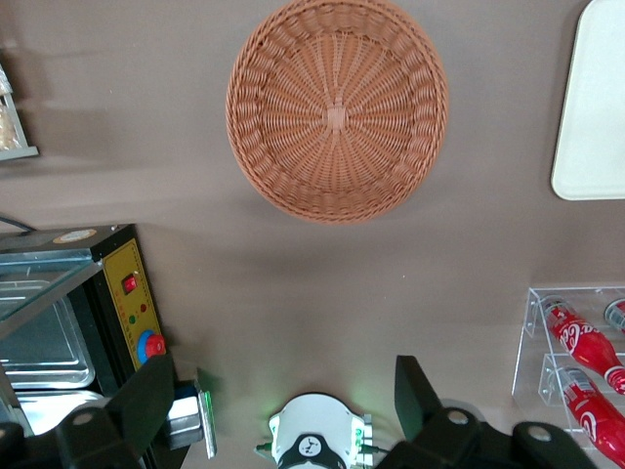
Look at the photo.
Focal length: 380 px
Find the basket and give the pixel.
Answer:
(x=337, y=108)
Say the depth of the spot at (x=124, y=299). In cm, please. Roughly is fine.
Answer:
approximately 59cm
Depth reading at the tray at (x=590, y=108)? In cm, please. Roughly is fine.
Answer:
approximately 52cm
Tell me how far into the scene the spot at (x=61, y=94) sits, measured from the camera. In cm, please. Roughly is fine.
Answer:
approximately 57cm
